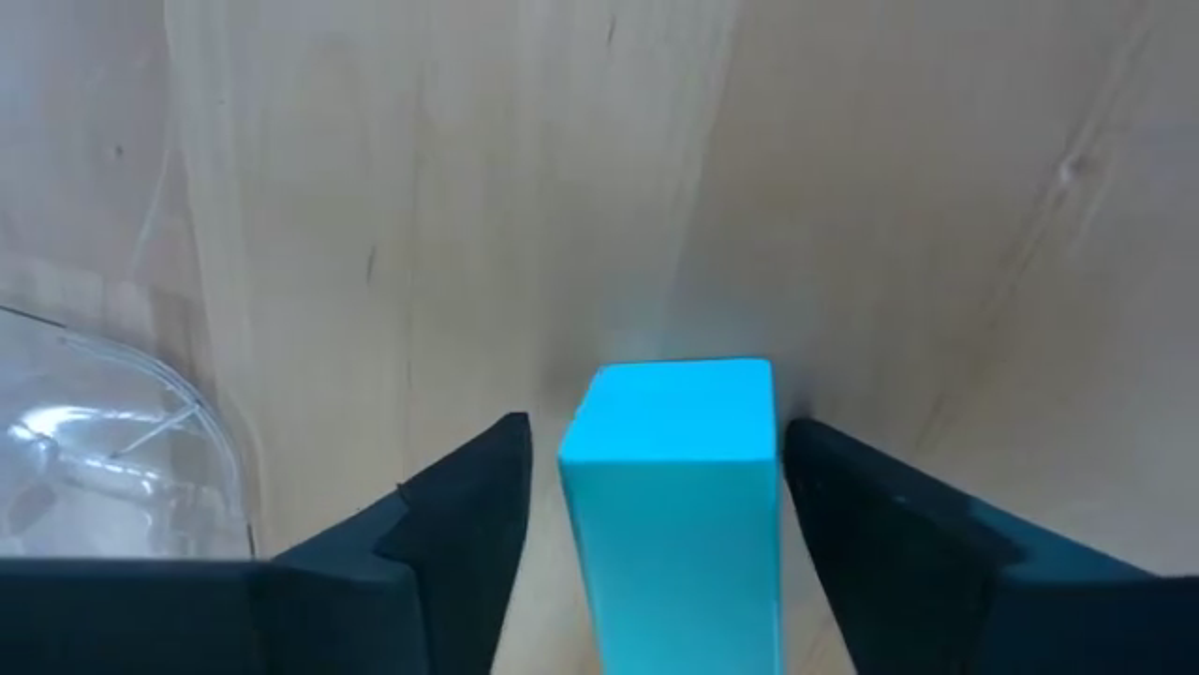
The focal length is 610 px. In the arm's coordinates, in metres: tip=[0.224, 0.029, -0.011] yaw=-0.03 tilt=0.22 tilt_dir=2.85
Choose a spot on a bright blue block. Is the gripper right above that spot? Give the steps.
Bright blue block: at (669, 507)
Spot straight below the gripper: (660, 449)
Error right in the image ≈ 0.005 m
Error up in the image ≈ 0.006 m (measured parallel to the ground, though from here the point appears below the landing spot)
Image right, in the arm's axes = (cos(yaw), sin(yaw)) = (cos(-0.03), sin(-0.03)) = (1.000, -0.030)
Image up, in the arm's axes = (-sin(yaw), cos(yaw)) = (0.030, 1.000)
Move = error right × image right + error up × image up = 0.005 × (1.000, -0.030) + 0.006 × (0.030, 1.000) = (0.005, 0.006) m
Goal = tip + move = (0.224, 0.029) + (0.005, 0.006) = (0.229, 0.035) m
Distance to move = √(0.005² + 0.006²) = 0.008 m
Lined up (within 0.02 m)? 0.008 < 0.02, so yes
